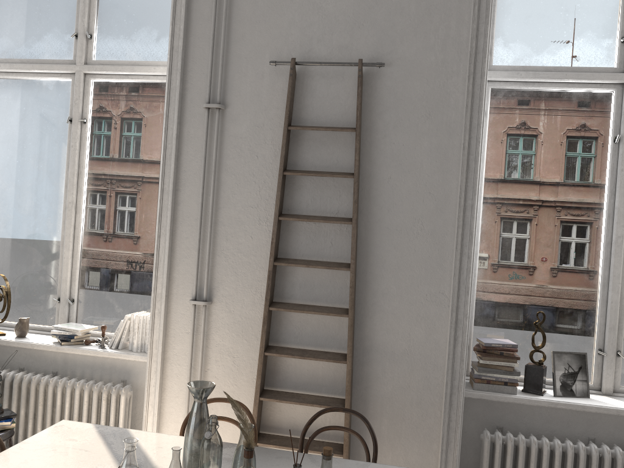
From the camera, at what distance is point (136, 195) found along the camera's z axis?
3845 mm

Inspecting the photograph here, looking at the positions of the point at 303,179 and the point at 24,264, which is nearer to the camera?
the point at 303,179

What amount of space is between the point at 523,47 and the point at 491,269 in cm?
141

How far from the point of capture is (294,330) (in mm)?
3129

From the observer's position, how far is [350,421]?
3032mm

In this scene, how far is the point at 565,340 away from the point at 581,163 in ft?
3.63

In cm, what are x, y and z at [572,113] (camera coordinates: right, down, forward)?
(162, -78, 336)

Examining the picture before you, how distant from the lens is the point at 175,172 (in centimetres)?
323

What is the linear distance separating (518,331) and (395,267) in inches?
39.7

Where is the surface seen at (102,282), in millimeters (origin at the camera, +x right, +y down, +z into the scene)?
(-1504, 315, 3883)

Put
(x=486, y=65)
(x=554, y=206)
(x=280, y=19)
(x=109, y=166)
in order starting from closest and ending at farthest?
(x=486, y=65) → (x=280, y=19) → (x=554, y=206) → (x=109, y=166)

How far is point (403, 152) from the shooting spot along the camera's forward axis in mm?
3031

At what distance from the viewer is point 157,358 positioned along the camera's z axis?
325 cm

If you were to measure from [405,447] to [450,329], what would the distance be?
28.2 inches

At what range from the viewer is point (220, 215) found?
3.21 metres

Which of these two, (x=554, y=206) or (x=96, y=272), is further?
(x=96, y=272)

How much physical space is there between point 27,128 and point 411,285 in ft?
9.92

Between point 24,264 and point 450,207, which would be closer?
point 450,207

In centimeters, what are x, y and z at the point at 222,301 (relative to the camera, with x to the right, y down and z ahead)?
(-53, 37, 320)

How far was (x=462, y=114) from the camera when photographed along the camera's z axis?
117 inches

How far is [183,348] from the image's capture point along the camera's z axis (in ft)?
10.6

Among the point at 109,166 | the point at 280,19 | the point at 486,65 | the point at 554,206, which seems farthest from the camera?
the point at 109,166

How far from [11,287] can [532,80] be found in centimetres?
390
